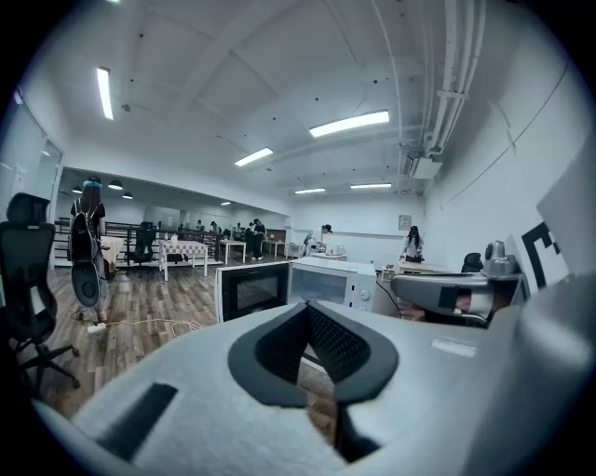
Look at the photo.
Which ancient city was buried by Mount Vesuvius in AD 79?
Pompeii was buried by the eruption of Mount Vesuvius in AD 79.
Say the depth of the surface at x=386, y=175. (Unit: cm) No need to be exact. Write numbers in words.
three hundred eighty-two centimetres
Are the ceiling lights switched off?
No, the ceiling lights are on.
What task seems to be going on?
Opening or closing a microwave
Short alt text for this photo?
Fisheye view of a gripper facing a microwave
